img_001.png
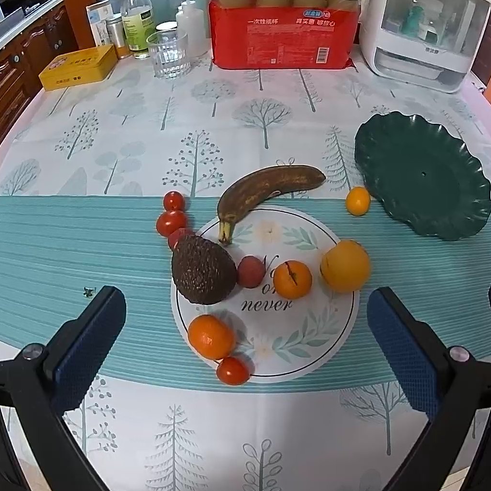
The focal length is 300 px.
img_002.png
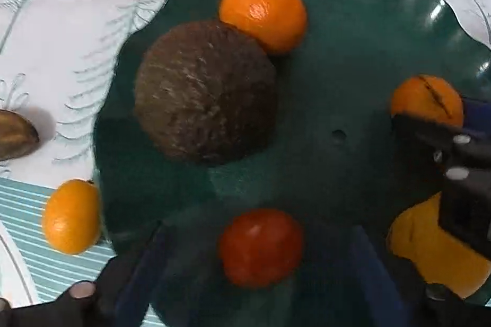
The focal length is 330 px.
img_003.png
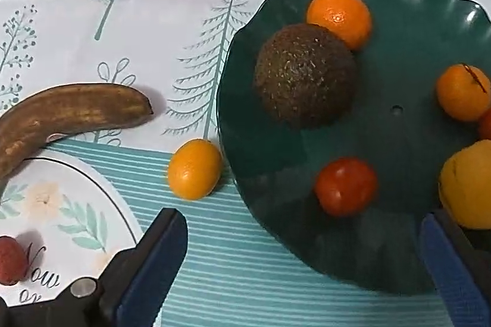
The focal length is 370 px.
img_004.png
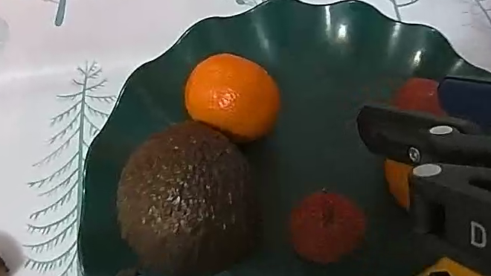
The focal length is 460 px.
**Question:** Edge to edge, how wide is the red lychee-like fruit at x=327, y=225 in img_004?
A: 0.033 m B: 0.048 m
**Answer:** A

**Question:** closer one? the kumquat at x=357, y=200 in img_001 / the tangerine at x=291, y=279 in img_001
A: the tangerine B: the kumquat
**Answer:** A

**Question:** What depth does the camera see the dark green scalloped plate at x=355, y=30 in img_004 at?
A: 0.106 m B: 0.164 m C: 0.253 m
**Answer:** C

